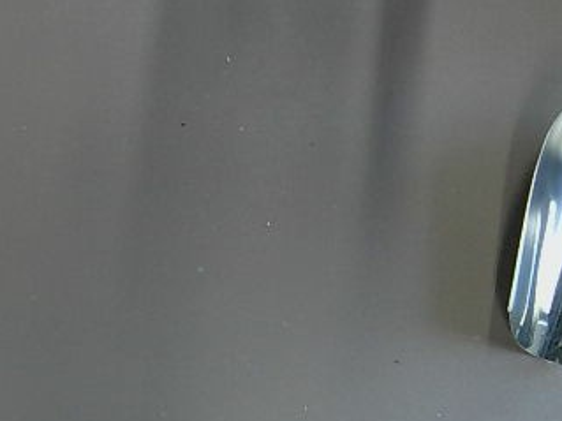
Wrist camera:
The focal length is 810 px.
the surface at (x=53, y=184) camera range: 42.5 centimeters
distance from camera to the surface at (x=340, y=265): 42.7 centimeters
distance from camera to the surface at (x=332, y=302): 42.3 centimeters
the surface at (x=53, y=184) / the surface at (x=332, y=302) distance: 15.9 centimeters
